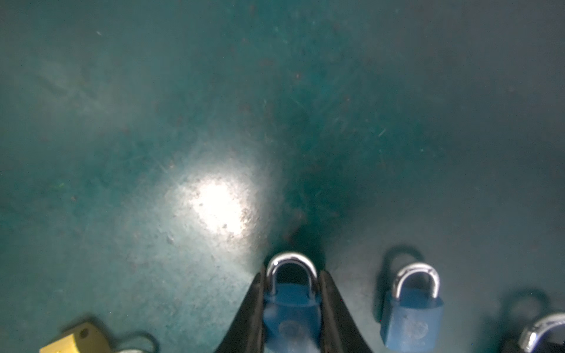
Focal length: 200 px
depth of the blue padlock at x=290, y=308
Report lengths in centimetres. Number only.
Answer:
7.8
Is distance camera to pixel x=272, y=237 smaller than 6 centimeters? True or false?
Answer:
False
need distance pixel x=270, y=234 to pixel x=125, y=139
Report lengths in centimetres. Number only.
Answer:
7.6
What's the range from the camera to pixel x=324, y=262 (centimetres)? Number only.
Answer:
9.9
